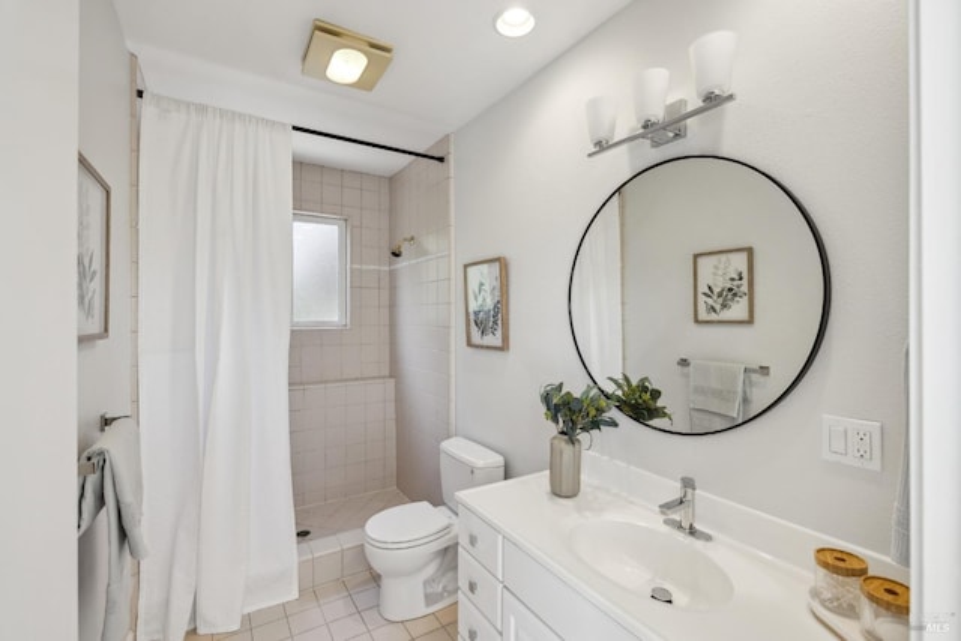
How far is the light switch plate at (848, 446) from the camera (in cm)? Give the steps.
Endpoints: (822, 442), (881, 442)
Actual size: about 13.4 cm
Apparent size = 881 - 822 = 59 px
Focal length: about 420 px
Distance = focal length * actual size / apparent size = 420 * 13.4 / 59 = 95.4 cm
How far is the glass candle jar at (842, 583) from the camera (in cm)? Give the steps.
Endpoints: (839, 548), (839, 615)
Actual size: about 13.7 cm
Apparent size = 615 - 548 = 67 px
Distance = focal length * actual size / apparent size = 420 * 13.7 / 67 = 85.9 cm
